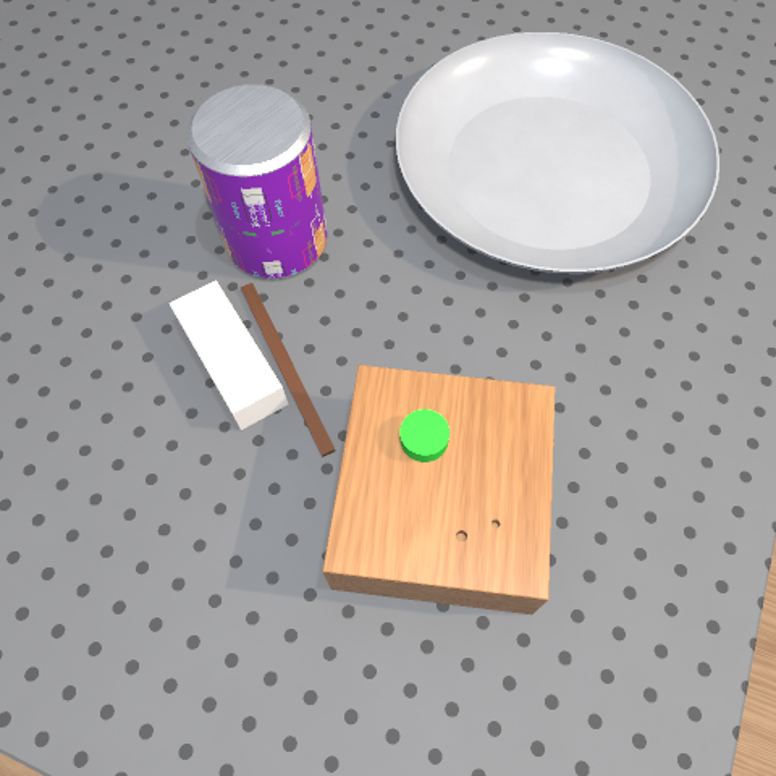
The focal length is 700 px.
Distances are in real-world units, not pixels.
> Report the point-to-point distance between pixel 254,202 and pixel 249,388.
approximately 113mm
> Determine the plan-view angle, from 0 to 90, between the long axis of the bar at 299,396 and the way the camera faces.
approximately 24°
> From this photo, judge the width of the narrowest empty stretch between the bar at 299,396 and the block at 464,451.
approximately 12mm
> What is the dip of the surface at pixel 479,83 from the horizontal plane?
approximately 30°
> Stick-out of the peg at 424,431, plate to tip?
approximately 11mm
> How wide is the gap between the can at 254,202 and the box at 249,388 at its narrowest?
approximately 26mm
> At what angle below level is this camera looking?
approximately 64°
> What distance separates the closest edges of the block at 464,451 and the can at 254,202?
approximately 109mm
